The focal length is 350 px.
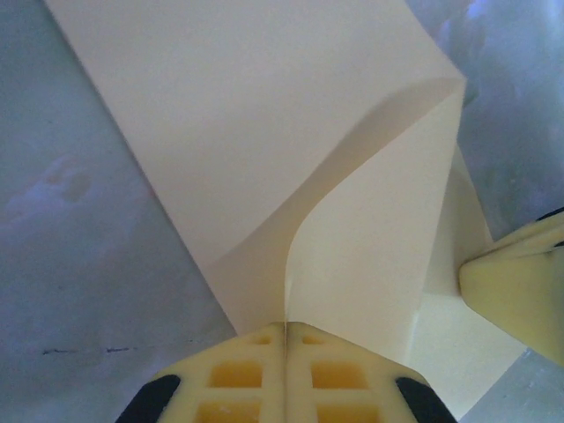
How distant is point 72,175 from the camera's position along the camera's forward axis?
80mm

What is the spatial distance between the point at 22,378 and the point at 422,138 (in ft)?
0.42

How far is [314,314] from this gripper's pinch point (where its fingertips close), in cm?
1.1

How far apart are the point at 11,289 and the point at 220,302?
0.05m

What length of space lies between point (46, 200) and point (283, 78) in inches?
2.67

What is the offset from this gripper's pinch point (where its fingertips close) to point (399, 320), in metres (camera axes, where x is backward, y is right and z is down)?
(-0.020, 0.038, 0.007)

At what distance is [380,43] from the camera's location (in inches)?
4.37

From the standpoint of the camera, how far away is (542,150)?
0.14 meters

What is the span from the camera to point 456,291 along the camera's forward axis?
0.12 m

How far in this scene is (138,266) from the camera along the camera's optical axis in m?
0.09

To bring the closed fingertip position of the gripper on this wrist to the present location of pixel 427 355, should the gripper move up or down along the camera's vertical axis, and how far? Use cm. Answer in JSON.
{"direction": "down", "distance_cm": 2.1}

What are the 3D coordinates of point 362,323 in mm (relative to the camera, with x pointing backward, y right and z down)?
(-109, 26, 36)

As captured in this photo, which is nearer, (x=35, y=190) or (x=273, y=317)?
(x=35, y=190)

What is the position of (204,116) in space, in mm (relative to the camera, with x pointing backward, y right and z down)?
(-91, -20, -25)

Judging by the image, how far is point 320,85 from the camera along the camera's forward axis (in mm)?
103

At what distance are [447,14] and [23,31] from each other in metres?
0.13

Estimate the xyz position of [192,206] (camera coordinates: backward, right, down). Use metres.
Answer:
(-0.090, -0.023, -0.001)

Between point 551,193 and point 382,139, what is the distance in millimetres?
90

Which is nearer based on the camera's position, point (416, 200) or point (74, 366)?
point (74, 366)

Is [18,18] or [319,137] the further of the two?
[319,137]

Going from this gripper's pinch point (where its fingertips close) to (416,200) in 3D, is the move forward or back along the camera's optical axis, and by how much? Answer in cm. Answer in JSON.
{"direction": "forward", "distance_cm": 2.2}

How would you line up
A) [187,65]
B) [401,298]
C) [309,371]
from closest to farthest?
[309,371]
[187,65]
[401,298]

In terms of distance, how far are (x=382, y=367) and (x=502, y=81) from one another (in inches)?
4.84

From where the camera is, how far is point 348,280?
0.352 ft

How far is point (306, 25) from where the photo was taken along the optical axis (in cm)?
10.1

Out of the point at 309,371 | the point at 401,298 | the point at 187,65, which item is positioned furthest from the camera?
the point at 401,298

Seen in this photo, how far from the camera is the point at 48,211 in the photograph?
0.08m
